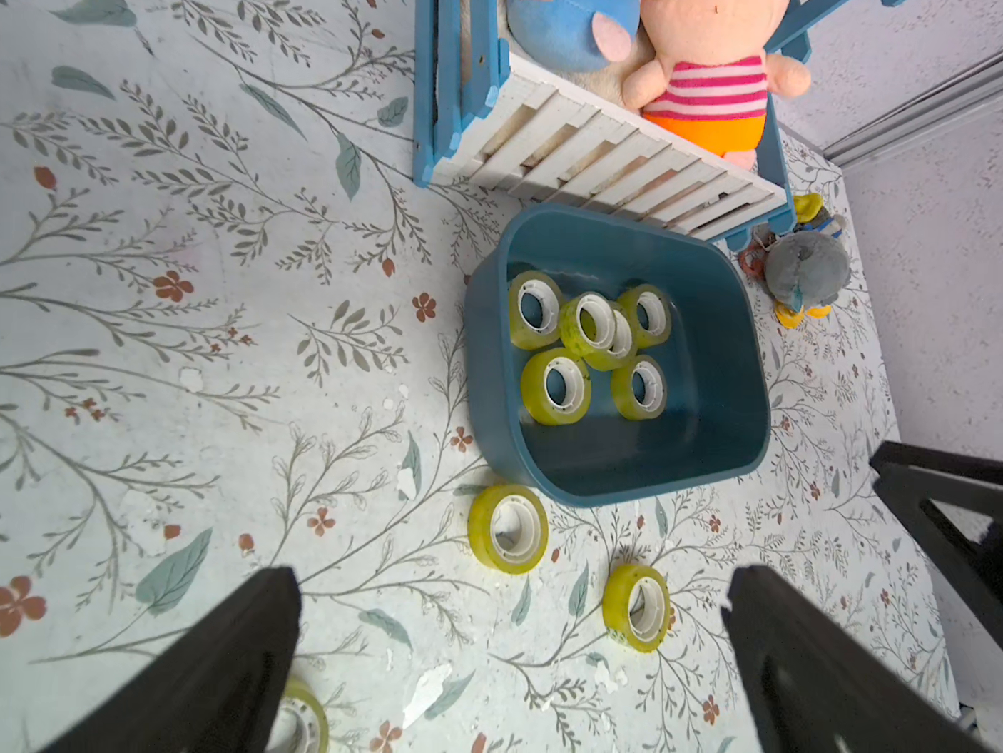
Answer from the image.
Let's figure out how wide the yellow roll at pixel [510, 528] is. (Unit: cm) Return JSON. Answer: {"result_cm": 5.0}
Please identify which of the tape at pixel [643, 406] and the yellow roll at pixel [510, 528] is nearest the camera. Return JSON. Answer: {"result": "yellow roll"}
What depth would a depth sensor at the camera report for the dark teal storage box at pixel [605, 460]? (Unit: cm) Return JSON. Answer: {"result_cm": 35.7}
